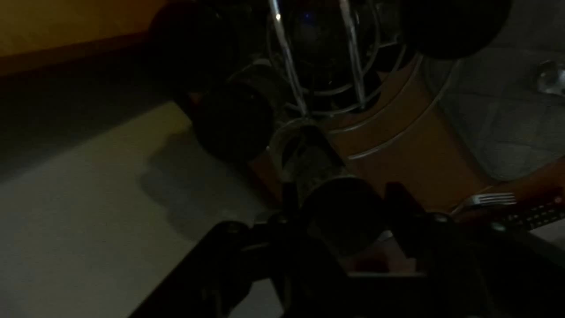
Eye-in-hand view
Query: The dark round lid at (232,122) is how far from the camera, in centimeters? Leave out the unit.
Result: 18.1
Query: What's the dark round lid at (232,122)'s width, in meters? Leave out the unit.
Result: 0.044
